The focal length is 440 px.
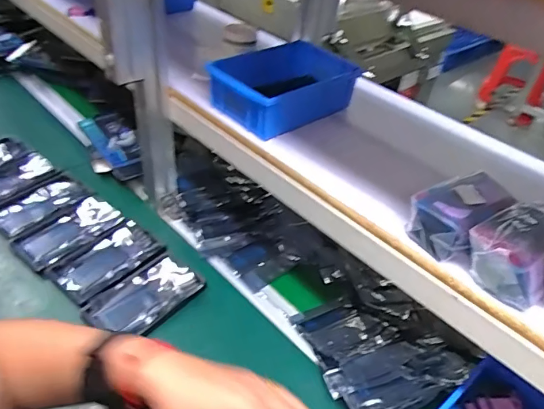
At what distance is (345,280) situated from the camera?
2.294 feet

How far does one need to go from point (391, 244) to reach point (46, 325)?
0.348 metres

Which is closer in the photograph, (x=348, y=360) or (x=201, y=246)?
(x=348, y=360)

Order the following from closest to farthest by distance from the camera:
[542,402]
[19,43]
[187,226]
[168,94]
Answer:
[542,402] < [168,94] < [187,226] < [19,43]

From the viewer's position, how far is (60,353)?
1.243ft

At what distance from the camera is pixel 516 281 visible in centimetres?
38.3

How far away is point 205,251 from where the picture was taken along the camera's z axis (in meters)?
0.713

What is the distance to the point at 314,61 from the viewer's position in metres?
0.680

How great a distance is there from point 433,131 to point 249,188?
0.322 metres

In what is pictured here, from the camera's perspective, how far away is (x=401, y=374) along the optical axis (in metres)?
0.539

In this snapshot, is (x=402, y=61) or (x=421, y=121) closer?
(x=421, y=121)

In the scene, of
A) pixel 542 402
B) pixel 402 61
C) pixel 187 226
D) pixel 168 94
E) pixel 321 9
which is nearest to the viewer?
pixel 542 402

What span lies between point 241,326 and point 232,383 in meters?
0.285

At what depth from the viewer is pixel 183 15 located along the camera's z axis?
914 millimetres

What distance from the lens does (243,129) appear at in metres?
0.580

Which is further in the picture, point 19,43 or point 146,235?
point 19,43

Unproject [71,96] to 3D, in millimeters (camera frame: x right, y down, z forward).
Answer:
(-484, -260, 1063)

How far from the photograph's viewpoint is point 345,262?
71.8cm

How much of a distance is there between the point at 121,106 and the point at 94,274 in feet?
1.441

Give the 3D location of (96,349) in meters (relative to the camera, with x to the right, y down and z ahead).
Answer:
(-0.146, 0.121, 0.367)

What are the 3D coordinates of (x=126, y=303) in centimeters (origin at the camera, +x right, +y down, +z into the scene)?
(-20.8, 14.1, 62.8)

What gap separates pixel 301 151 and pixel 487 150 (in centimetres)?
26.7
